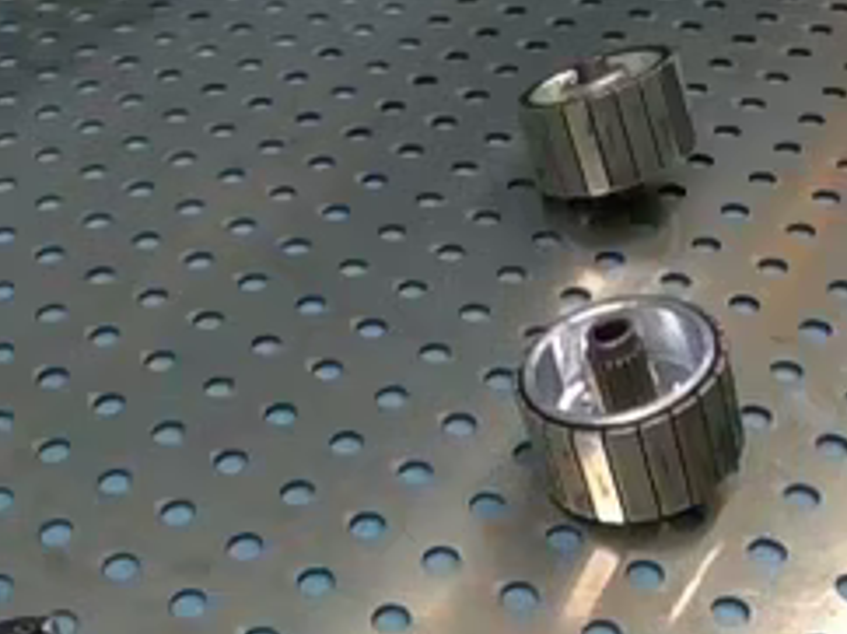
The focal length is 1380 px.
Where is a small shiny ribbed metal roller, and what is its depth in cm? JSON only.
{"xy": [607, 124], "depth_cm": 29.5}
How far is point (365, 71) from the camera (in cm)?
36.1
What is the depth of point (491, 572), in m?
0.233
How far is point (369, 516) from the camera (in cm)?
24.6
